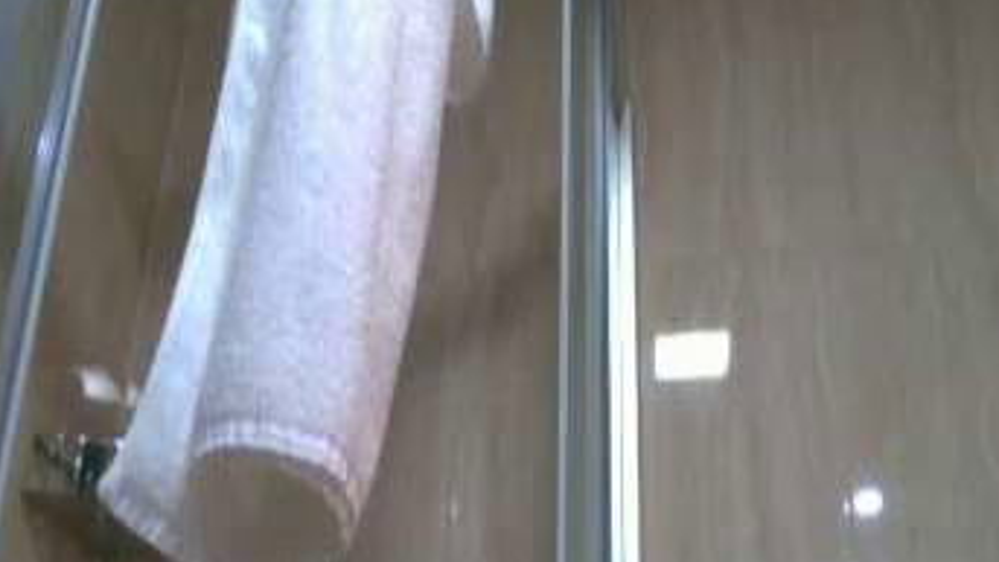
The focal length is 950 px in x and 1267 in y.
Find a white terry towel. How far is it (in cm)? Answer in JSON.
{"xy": [249, 458], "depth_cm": 54.7}
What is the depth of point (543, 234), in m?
1.52
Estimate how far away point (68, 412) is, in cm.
148.1
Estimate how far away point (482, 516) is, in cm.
140.3
